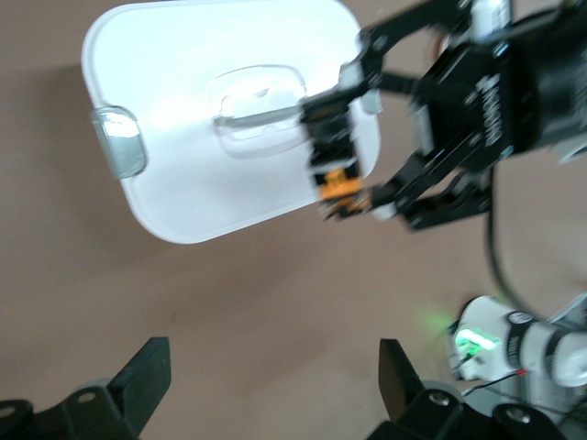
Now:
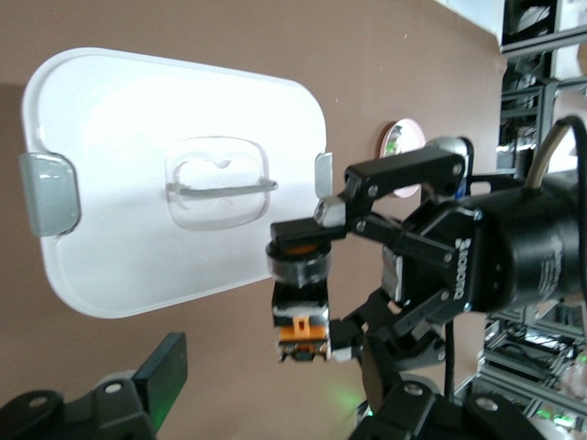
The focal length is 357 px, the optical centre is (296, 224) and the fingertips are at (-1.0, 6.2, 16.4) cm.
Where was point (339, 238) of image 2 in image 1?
[358, 96]
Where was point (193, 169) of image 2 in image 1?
[234, 101]
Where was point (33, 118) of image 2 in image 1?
[93, 78]
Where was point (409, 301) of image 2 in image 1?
[440, 152]
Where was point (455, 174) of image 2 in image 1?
[461, 8]
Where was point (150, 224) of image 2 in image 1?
[207, 157]
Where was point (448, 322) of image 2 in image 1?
[488, 173]
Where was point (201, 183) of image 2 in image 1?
[244, 113]
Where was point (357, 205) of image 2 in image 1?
[371, 60]
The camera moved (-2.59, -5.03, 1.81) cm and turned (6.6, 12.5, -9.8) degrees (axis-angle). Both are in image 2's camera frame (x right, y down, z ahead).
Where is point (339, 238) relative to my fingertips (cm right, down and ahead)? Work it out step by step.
Match in image 1: (358, 96)
Lens distortion: small
Corrected for the turn = (358, 96) rotated by (-6.6, -12.5, 9.8) degrees = (295, 148)
Shift in y = 148 - 238 = -90 px
Pixels from centre = 148 - 224 = -76 px
Depth = (focal length * move down - pixels from centre * move ahead) / shift = (357 * (-5.03) - (-76) * 1.81) / (-90) = (-1795.71 - (-137.56)) / (-90) = -1658.15 / (-90) = 18.4 cm
Right of the camera = (x - centre x) * depth / focal length = (339 - 296) * 18.4 / 357 = 2.2 cm
Down from the camera = (y - centre y) * depth / focal length = (238 - 224) * 18.4 / 357 = 0.7 cm
Offset = (right, down, depth) - fingertips = (2.2, 0.7, 18.4) - (-1.0, 6.2, 16.4) = (3.2, -5.5, 2.0) cm
Between the fingers? no
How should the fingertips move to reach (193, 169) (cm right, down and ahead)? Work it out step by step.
Match in image 1: (234, 101)
Lens distortion: small
Corrected for the turn = (234, 101) rotated by (-6.6, -12.5, 9.8) degrees = (173, 124)
Shift in y = 124 - 169 = -45 px
Pixels from centre = 124 - 224 = -100 px
Depth = (focal length * move down - pixels from centre * move ahead) / shift = (357 * (-5.03) - (-100) * 1.81) / (-45) = (-1795.71 - (-181)) / (-45) = -1614.71 / (-45) = 35.9 cm
Right of the camera = (x - centre x) * depth / focal length = (193 - 296) * 35.9 / 357 = -10.4 cm
Down from the camera = (y - centre y) * depth / focal length = (169 - 224) * 35.9 / 357 = -5.5 cm
Offset = (right, down, depth) - fingertips = (-10.4, -5.5, 35.9) - (-1.0, 6.2, 16.4) = (-9.4, -11.7, 19.5) cm
Between the fingers? no
